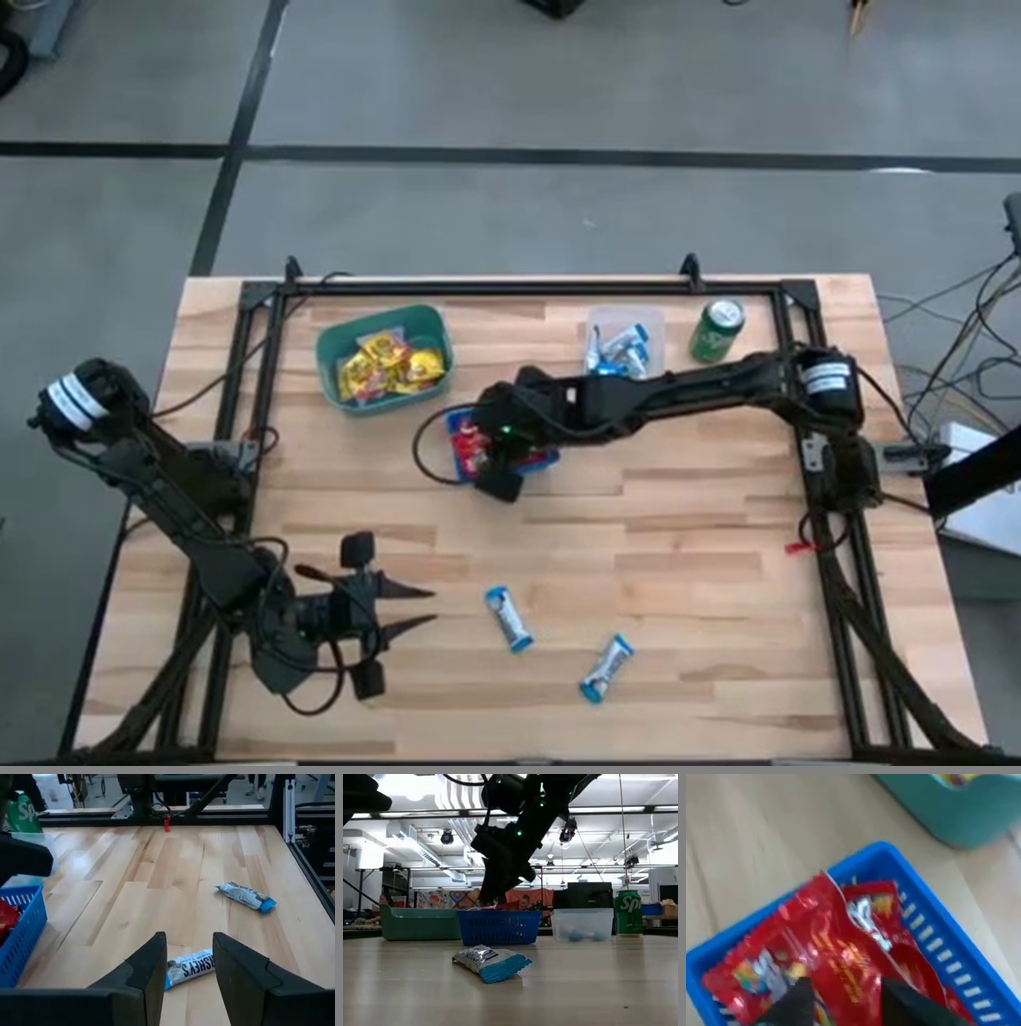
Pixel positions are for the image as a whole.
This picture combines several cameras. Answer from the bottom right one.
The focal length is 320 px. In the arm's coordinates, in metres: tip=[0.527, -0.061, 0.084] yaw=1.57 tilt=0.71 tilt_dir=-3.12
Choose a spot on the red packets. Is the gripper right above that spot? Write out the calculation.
Red packets: at (845, 977)
Spot straight below the gripper: (852, 1000)
Offset right in the picture ≈ -0.002 m
Offset up in the picture ≈ 0.009 m
Picture right, in the arm's axes = (cos(yaw), sin(yaw)) = (cos(1.57), sin(1.57)) = (0.001, 1.000)
Picture up, in the arm's axes = (-sin(yaw), cos(yaw)) = (-1.000, 0.001)
Move = offset right × picture right + offset up × picture up = -0.002 × (0.001, 1.000) + 0.009 × (-1.000, 0.001) = (-0.009, -0.002) m
New position = tip + move = (0.527, -0.061) + (-0.009, -0.002) = (0.518, -0.063) m
Distance to move = √((-0.009)² + (-0.002)²) = 0.009 m
Lined up (within 0.02 m)? 0.009 < 0.02, so yes
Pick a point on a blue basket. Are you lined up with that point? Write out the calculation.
Blue basket: at (977, 996)
Spot straight below the gripper: (852, 1000)
Offset right in the picture ≈ 0.060 m
Offset up in the picture ≈ 0.006 m
Picture right, in the arm's axes = (cos(yaw), sin(yaw)) = (cos(1.57), sin(1.57)) = (0.001, 1.000)
Picture up, in the arm's axes = (-sin(yaw), cos(yaw)) = (-1.000, 0.001)
Move = offset right × picture right + offset up × picture up = 0.060 × (0.001, 1.000) + 0.006 × (-1.000, 0.001) = (-0.006, 0.060) m
New position = tip + move = (0.527, -0.061) + (-0.006, 0.060) = (0.521, -0.001) m
Distance to move = √((-0.006)² + 0.060²) = 0.060 m
Lined up (within 0.02 m)? 0.060 ≥ 0.02, so no
